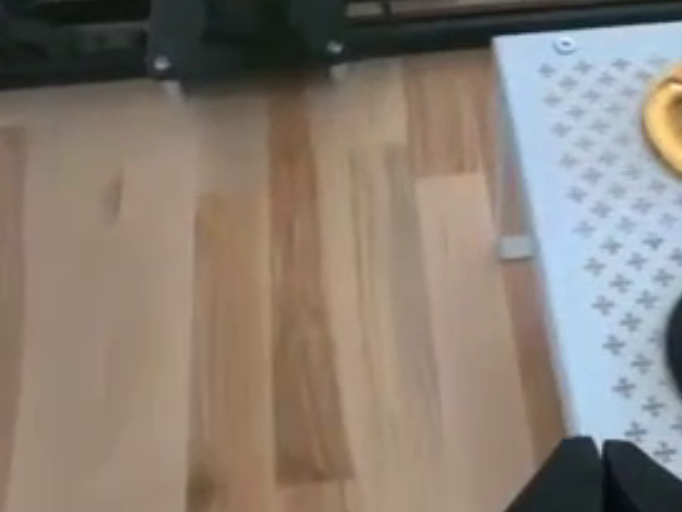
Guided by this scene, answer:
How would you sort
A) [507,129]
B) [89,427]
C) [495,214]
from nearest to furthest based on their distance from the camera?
[507,129], [89,427], [495,214]

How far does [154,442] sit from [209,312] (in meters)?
0.078

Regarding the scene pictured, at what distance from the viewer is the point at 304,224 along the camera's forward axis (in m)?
0.499

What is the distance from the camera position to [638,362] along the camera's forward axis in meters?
0.258

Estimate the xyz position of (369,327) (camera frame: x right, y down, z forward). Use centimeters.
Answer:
(1.7, 4.0, 45.5)

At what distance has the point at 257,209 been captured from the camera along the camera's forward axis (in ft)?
1.672

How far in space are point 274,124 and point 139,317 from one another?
151mm

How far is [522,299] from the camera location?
0.449 m

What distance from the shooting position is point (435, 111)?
0.534 metres

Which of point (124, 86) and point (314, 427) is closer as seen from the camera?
point (314, 427)

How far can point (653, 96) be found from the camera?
311mm

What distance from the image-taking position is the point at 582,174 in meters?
0.303

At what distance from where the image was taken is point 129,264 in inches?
19.70

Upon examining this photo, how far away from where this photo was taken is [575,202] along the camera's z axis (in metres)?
0.297

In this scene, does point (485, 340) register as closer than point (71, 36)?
Yes

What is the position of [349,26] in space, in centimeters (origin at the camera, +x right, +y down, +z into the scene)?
(0.9, -14.9, 56.0)

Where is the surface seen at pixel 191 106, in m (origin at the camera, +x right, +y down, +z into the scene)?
(-0.090, -0.093, 0.562)

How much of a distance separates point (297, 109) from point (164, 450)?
23.3 centimetres

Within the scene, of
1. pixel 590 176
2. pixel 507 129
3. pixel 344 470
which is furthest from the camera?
pixel 344 470

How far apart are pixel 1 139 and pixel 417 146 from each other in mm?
256

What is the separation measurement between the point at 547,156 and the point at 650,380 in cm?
10.0

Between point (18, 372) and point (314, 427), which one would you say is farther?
point (18, 372)

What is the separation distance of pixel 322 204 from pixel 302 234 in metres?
0.024
